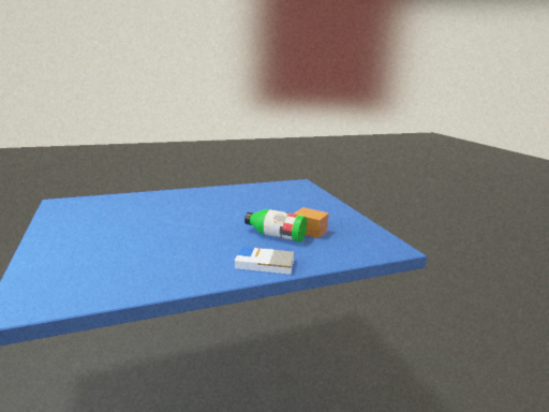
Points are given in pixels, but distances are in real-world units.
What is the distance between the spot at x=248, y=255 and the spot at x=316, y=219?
200 mm
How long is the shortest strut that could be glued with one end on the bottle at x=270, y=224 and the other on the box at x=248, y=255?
65 mm
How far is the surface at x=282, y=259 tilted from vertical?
89°
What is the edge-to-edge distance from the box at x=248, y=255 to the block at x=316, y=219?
122 mm
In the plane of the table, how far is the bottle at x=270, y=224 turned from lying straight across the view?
24°
